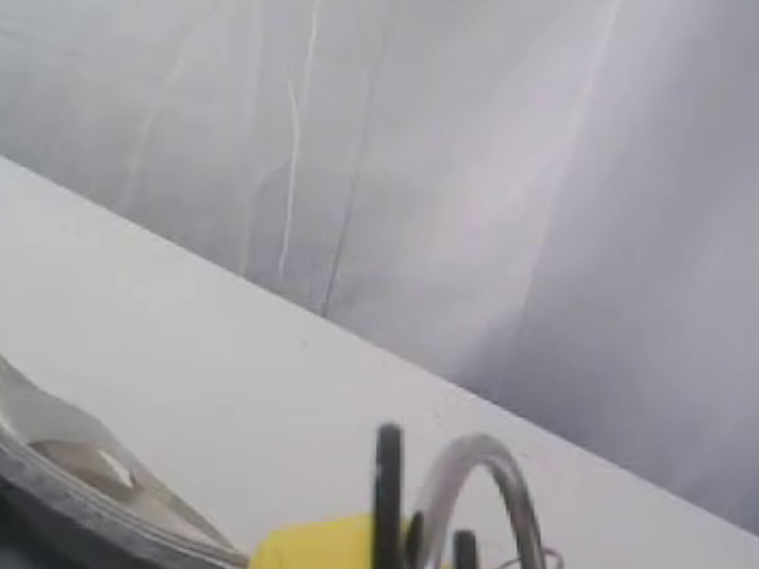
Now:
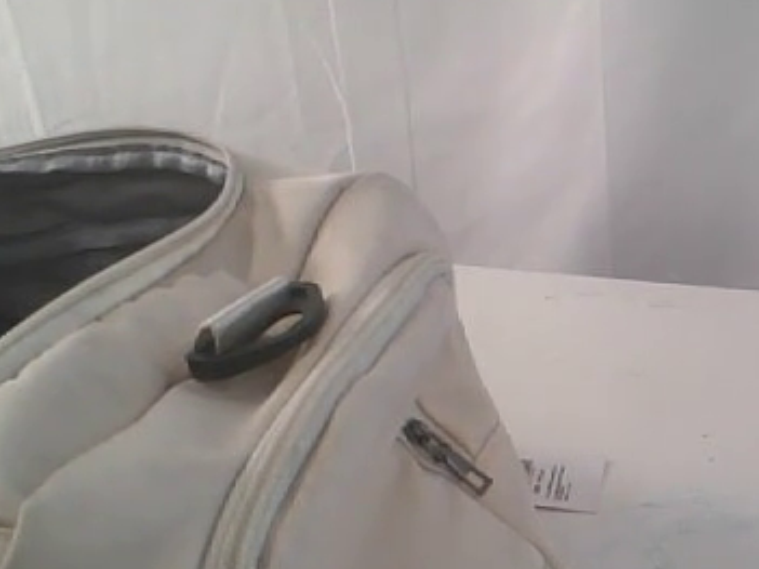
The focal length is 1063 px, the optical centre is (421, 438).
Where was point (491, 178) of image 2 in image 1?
[418, 255]
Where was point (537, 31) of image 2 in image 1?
[502, 157]
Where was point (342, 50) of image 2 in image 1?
[312, 82]
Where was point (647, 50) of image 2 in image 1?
[594, 221]
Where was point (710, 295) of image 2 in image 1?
[574, 464]
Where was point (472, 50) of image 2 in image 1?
[437, 144]
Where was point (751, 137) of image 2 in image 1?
[656, 328]
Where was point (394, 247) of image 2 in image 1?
out of view
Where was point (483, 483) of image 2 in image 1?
out of view
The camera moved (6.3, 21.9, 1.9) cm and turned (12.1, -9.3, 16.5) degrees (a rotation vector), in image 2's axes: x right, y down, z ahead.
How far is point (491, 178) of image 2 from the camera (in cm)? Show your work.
In image 1: (418, 255)
Lens distortion: small
Corrected for the turn = (418, 255) rotated by (-12.1, 9.3, -16.5) degrees = (569, 462)
Shift in y = 462 - 178 = 284 px
Pixels from centre = 462 - 438 = 24 px
Depth = (focal length * move down - pixels from centre * move ahead) / shift = (1063 * 21.9 - 24 * 1.9) / 284 = (23279.7 - 45.6) / 284 = 23234.1 / 284 = 81.8 cm
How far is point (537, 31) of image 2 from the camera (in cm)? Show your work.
In image 1: (502, 157)
Lens distortion: small
Corrected for the turn = (502, 157) rotated by (-12.1, 9.3, -16.5) degrees = (620, 346)
Shift in y = 346 - 31 = 315 px
Pixels from centre = 346 - 438 = -92 px
Depth = (focal length * move down - pixels from centre * move ahead) / shift = (1063 * 21.9 - (-92) * 1.9) / 315 = (23279.7 - (-174.8)) / 315 = 23454.5 / 315 = 74.5 cm
